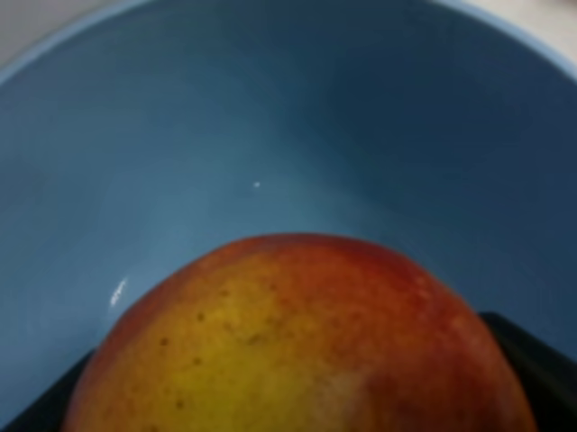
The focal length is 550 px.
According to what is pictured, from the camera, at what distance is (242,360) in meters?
0.070

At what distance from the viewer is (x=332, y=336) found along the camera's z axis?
0.236 ft

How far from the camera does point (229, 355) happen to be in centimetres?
7.0

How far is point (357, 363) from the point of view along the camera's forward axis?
0.071m

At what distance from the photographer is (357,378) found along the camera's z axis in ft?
0.232

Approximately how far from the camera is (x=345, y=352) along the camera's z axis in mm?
71

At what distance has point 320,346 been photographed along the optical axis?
0.235 feet

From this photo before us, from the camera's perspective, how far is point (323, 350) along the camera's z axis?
0.072 meters
